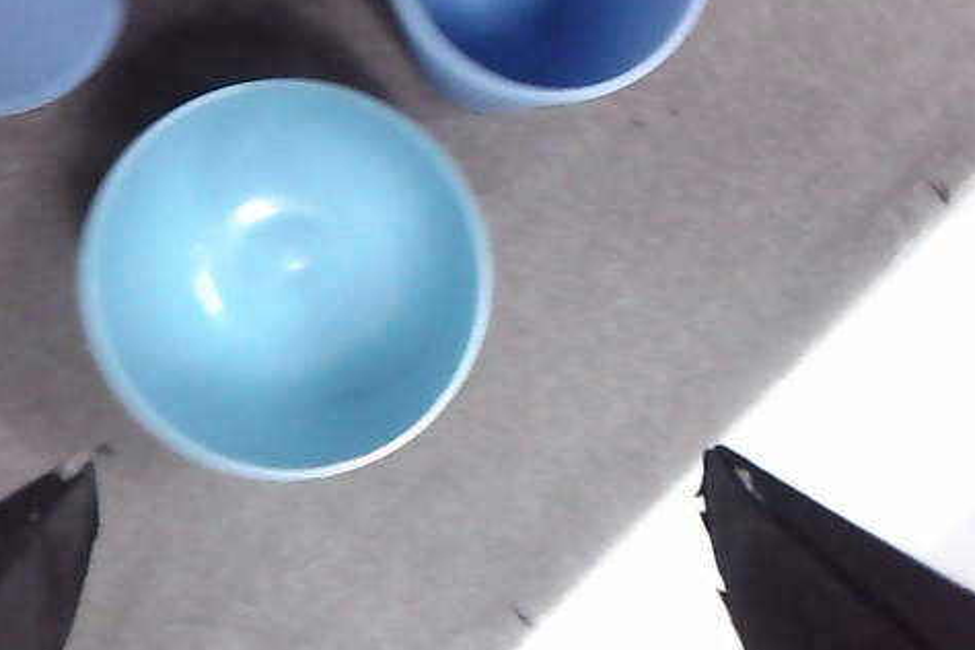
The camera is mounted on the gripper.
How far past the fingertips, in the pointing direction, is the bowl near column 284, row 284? approximately 197 mm
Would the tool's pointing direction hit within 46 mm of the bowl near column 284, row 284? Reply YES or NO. NO
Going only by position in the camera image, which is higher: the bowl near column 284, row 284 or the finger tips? the bowl near column 284, row 284
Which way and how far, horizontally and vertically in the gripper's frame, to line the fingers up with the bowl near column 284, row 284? 42 mm left / 53 mm down
